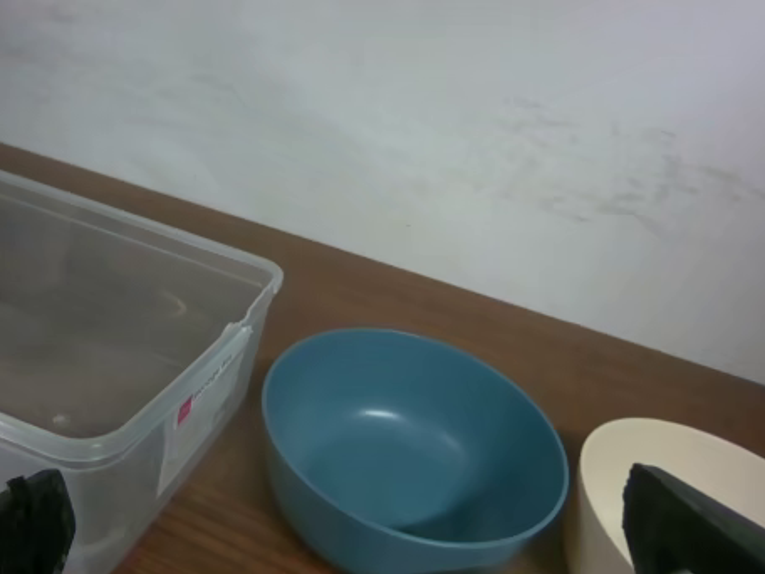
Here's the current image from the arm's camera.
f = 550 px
> Need the left-right offset of the container located at (88, 383) wrt the fingertips.
The lateral shift required before the jaws line up with the container located at (88, 383) is 6.4 inches to the left.
> Need the left-right offset of the blue bowl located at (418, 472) wrt the fingertips.
The lateral shift required before the jaws line up with the blue bowl is 2.1 inches to the right.
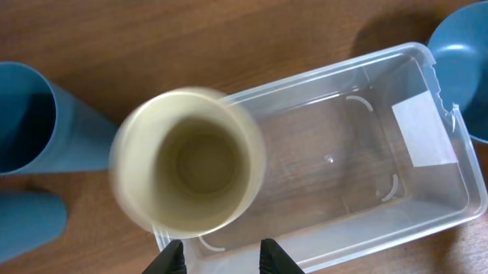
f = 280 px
> Need the left-right offset of the blue cup located at (27, 130) wrt the fingertips.
The lateral shift required before the jaws line up with the blue cup located at (27, 130) is 8.2 inches to the left.
> Need the left-right offset of the container located at (374, 181) wrt the fingertips.
The lateral shift required before the jaws line up with the container located at (374, 181) is 7.8 inches to the right.
